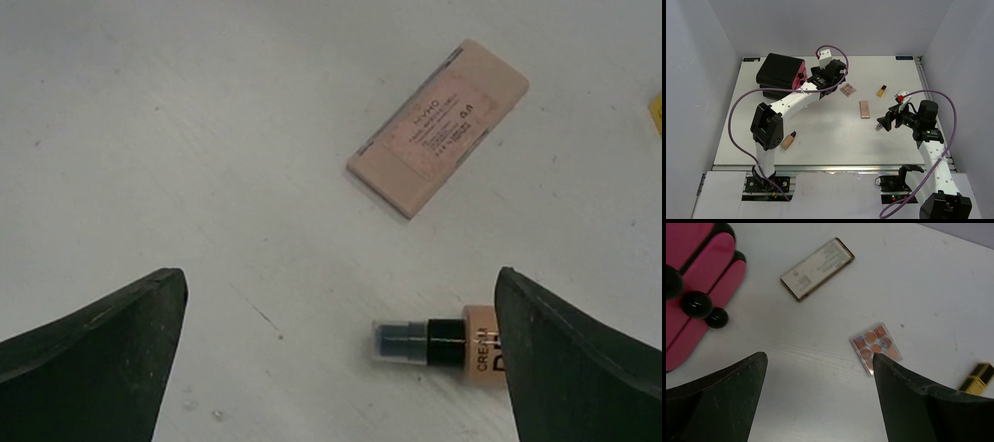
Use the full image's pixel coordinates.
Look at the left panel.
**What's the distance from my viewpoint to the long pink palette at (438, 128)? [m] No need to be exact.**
Estimated at 0.32 m.

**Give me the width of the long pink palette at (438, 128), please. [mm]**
About 46 mm.

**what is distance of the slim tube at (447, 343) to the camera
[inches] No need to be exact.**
11 in from the camera.

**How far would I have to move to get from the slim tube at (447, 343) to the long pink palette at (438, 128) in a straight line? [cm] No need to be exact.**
approx 12 cm

